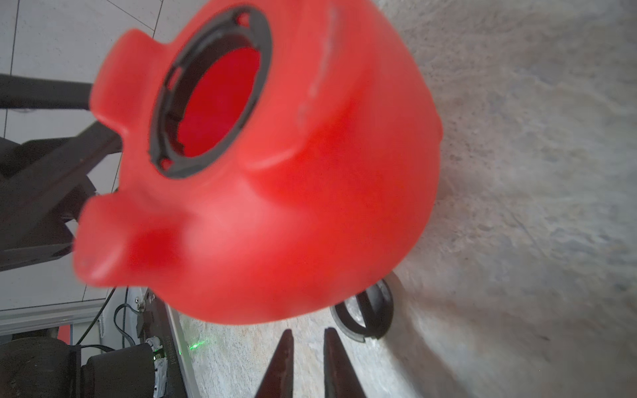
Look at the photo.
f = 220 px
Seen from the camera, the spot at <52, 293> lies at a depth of 46.7 centimeters.
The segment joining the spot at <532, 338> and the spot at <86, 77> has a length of 52.2 centimeters.
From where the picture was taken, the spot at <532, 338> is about 7.9 centimeters away.
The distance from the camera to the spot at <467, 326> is 9.0 centimeters.
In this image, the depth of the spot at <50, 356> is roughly 19.2 centimeters.
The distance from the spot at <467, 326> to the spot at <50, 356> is 31.4 centimeters.
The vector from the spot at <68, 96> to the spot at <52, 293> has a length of 59.4 centimeters.
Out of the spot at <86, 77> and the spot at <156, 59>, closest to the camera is the spot at <156, 59>.
